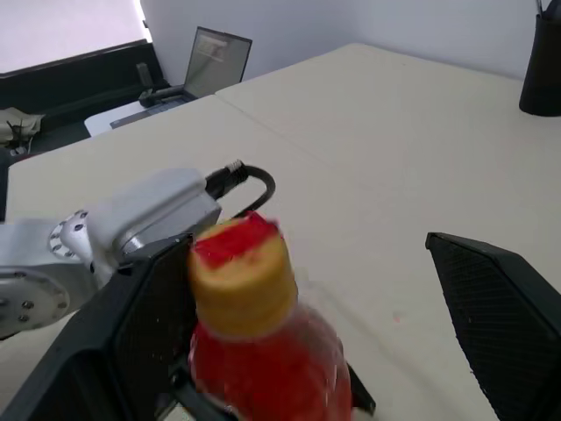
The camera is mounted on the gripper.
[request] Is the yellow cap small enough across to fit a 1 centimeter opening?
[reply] No.
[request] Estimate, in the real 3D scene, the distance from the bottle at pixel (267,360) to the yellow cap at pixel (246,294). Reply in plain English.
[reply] Taking depth into account, the bottle at pixel (267,360) and the yellow cap at pixel (246,294) are 2.5 centimeters apart.
